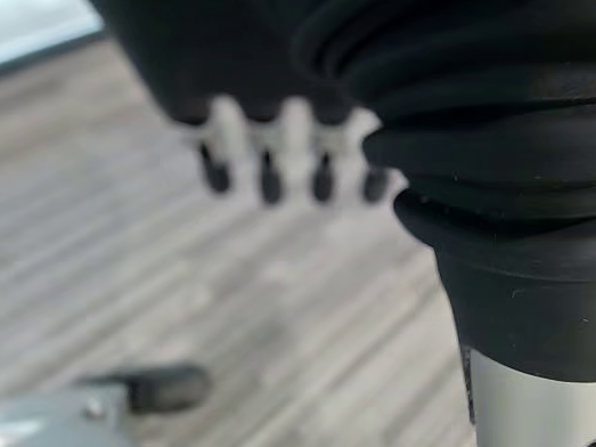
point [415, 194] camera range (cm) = 8.3
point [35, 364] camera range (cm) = 51.7
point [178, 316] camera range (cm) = 58.5
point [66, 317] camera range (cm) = 56.2
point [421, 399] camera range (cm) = 56.1
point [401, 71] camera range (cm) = 6.6
